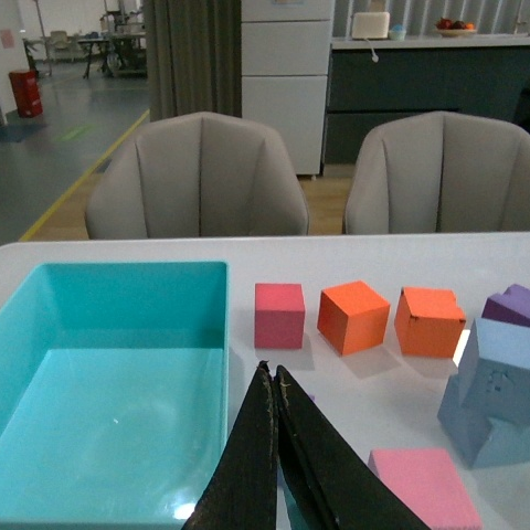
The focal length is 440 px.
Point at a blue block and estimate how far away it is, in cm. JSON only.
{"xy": [510, 364], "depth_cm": 34.3}
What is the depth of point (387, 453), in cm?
34.1
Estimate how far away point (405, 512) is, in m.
0.060
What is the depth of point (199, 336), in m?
0.564
